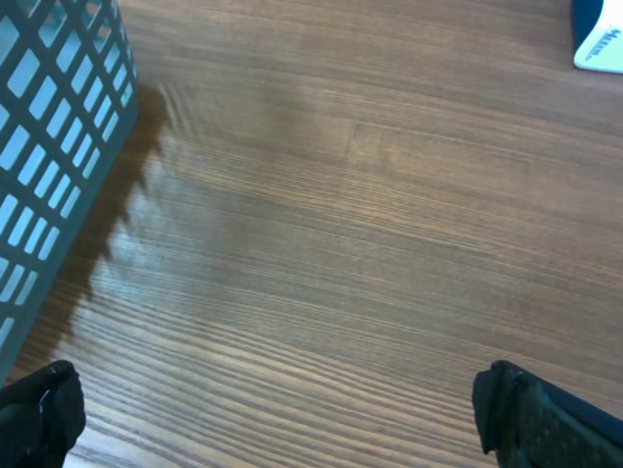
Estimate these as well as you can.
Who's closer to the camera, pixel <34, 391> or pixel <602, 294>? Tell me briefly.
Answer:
Of pixel <34, 391> and pixel <602, 294>, the shallower in depth is pixel <34, 391>.
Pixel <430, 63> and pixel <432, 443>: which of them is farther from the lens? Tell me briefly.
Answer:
Between pixel <430, 63> and pixel <432, 443>, the object deeper in the scene is pixel <430, 63>.
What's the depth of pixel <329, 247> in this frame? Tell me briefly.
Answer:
Pixel <329, 247> sits 0.375m from the camera.
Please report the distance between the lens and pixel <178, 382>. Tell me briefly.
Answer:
The range from the camera to pixel <178, 382> is 0.331m.
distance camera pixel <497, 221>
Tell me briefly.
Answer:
The z-distance from the camera to pixel <497, 221> is 0.393m.
